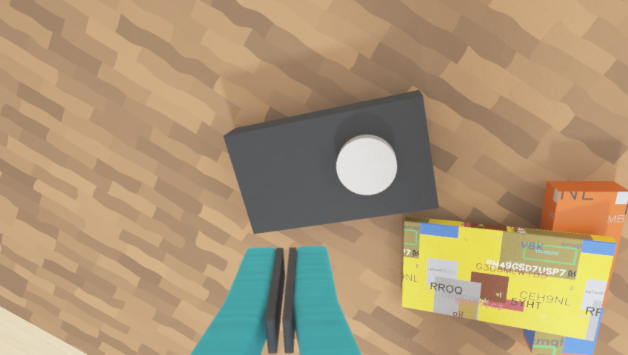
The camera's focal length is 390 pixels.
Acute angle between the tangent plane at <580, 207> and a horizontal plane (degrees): 0°
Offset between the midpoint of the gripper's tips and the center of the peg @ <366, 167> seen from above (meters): 0.02 meters
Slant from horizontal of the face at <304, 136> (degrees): 0°
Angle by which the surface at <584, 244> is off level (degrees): 11°
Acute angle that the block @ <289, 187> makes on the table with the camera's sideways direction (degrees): 13°
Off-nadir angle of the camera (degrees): 22°
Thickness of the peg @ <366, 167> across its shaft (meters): 0.03 meters
